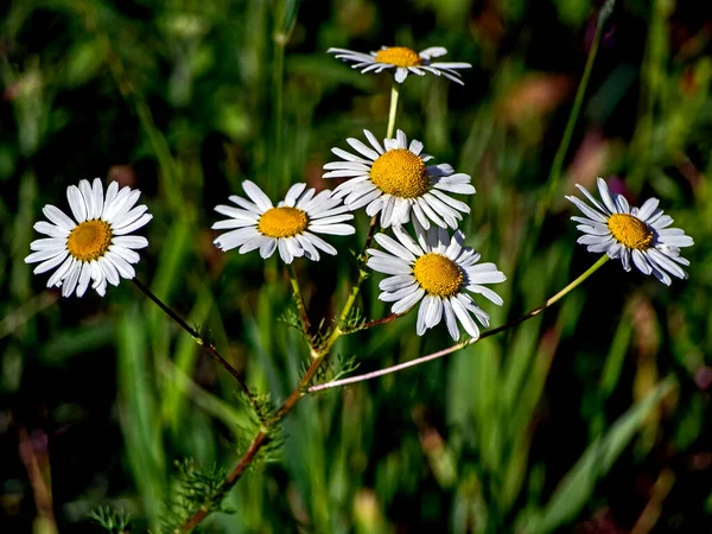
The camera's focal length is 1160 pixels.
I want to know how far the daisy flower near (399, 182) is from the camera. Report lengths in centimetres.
23.0 centimetres.
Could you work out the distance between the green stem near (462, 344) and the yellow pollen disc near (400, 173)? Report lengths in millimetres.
I'd say 36 millimetres.
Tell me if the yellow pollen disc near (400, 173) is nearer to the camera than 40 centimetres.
Yes.
